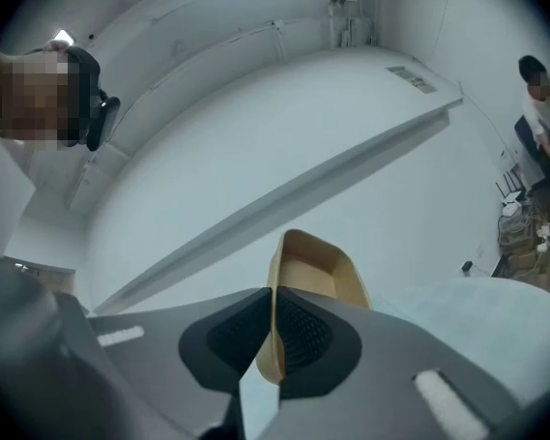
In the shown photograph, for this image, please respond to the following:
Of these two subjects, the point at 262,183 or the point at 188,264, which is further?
the point at 188,264

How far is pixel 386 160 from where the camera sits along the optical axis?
86.0 cm

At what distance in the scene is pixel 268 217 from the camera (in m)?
0.954

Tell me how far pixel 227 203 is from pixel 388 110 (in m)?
1.361

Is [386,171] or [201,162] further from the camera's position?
[201,162]

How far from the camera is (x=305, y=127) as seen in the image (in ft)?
2.920

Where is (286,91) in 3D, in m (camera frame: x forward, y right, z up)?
(1.055, 0.099, 1.150)

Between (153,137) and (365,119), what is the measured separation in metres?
2.258

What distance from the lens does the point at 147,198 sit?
108.8cm

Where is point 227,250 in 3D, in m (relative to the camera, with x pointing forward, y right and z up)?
(0.955, -0.322, -0.210)

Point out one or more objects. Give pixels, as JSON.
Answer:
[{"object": "container", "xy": [319, 269]}]

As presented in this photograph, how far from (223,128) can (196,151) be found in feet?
0.979

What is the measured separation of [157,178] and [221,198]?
840 mm

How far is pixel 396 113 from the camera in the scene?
759 millimetres

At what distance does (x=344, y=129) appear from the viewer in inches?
32.21

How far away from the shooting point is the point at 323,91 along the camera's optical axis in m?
0.968

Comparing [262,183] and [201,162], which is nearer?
[262,183]

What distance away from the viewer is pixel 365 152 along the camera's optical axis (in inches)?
35.48
